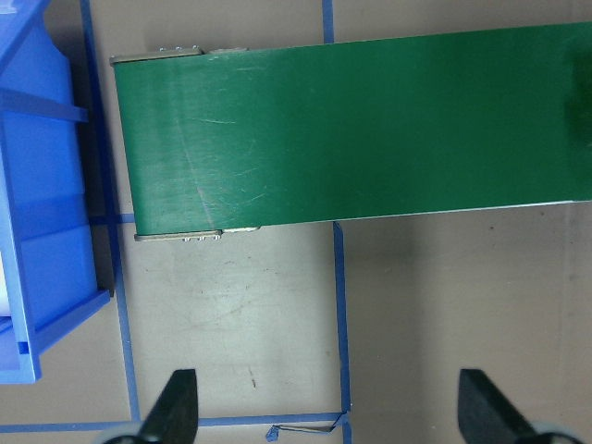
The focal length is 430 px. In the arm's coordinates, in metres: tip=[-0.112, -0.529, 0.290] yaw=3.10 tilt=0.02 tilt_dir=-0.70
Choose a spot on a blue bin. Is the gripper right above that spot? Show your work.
Blue bin: at (48, 284)
Where the gripper would land: (317, 249)
Offset right in the image ≈ -0.237 m
Offset up in the image ≈ -0.013 m
Image right, in the arm's axes = (cos(yaw), sin(yaw)) = (cos(3.10), sin(3.10)) = (-0.999, 0.042)
Image up, in the arm's axes = (-sin(yaw), cos(yaw)) = (-0.042, -0.999)
Move = offset right · image right + offset up · image up = -0.237 · (-0.999, 0.042) + (-0.013) · (-0.042, -0.999) = (0.237, 0.003) m
Target = tip + move = (-0.112, -0.529) + (0.237, 0.003) = (0.125, -0.526) m
Length of the move = √(0.237² + 0.003²) = 0.237 m
Lined up (within 0.02 m)? 0.237 ≥ 0.02, so no
